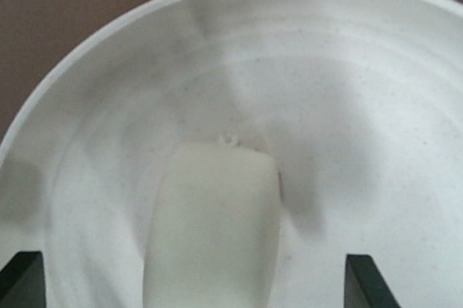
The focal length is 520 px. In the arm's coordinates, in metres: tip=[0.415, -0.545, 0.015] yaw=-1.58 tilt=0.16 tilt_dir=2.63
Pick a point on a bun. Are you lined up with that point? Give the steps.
Bun: pixel (211, 263)
Where the gripper would land: (194, 285)
Error right in the image: about 0.007 m
Error up in the image: about 0.016 m
Image right, in the arm's axes = (cos(yaw), sin(yaw)) = (cos(-1.58), sin(-1.58)) = (-0.009, -1.000)
Image up, in the arm's axes = (-sin(yaw), cos(yaw)) = (1.000, -0.009)
Move = error right * image right + error up * image up = 0.007 * (-0.009, -1.000) + 0.016 * (1.000, -0.009) = (0.016, -0.007) m
New position = tip + move = (0.415, -0.545) + (0.016, -0.007) = (0.431, -0.552) m
Distance to move = sqrt(0.016^2 + (-0.007)^2) = 0.017 m
Lined up (within 0.02 m)? 0.017 < 0.02, so yes
